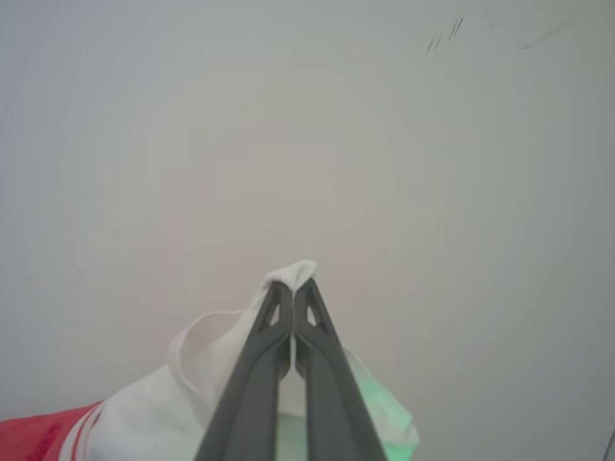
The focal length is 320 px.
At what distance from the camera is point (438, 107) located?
1.161 feet

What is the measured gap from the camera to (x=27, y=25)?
0.384 m

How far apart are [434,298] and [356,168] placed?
0.174 m

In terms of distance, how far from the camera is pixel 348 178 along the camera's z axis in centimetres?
37.2

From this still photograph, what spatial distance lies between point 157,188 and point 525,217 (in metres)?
0.433

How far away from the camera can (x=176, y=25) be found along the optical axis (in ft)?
1.237

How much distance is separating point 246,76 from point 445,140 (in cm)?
23.9

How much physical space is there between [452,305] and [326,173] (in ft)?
0.687

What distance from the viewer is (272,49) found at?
1.207 feet

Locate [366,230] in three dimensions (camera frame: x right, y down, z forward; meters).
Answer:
(0.069, 0.000, 0.376)

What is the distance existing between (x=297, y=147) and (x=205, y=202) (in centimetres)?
13.4

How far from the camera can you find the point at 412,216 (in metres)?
0.368

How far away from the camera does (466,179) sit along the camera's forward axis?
35.8cm

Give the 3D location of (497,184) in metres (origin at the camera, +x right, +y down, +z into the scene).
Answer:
(0.206, -0.050, 0.355)

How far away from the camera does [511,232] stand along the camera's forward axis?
1.175 ft

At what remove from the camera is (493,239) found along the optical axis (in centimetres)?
36.1

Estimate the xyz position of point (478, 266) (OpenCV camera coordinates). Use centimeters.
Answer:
(19.1, 4.0, 36.5)

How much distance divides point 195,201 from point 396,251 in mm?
254
